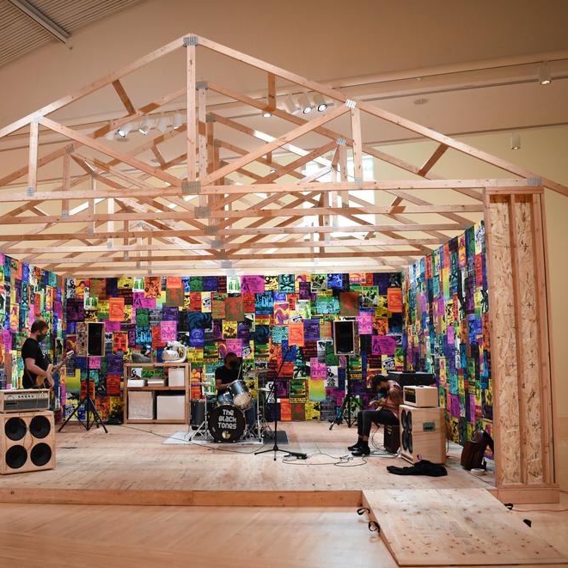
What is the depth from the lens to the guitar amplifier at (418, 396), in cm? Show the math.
Opposite edges: (403, 396), (438, 396)
Real size across the view ≈ 39.1 cm
Apparent size = 438 - 403 = 35 px
Focal length ≈ 640 px
Depth = focal length × real size / apparent size = 640 × 39.1 / 35 = 715.0 cm
